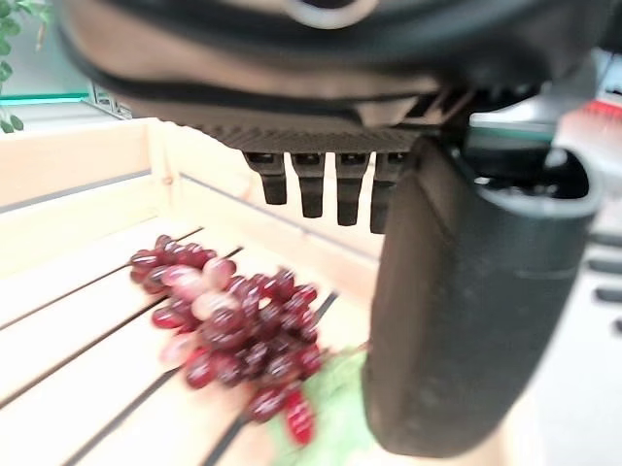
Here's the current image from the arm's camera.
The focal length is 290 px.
Input: distance from camera to pixel 257,416?
Output: ~0.186m
Input: How much greater is the camera distance to pixel 374,260 than to pixel 295,166?
Output: ~0.181m
Input: For pixel 316,136 and pixel 186,197, whose distance to the camera is larger?
Output: pixel 186,197
Input: Determine the distance from pixel 316,136 to pixel 374,260.
Output: ~0.241m
Input: Please tell me the depth of pixel 275,209 as seen from the camera.
Output: ~0.335m
Input: How far from pixel 275,209 is pixel 257,416?
Output: ~0.210m
Input: Along the viewing direction, how far away is pixel 209,424?
Output: ~0.186m
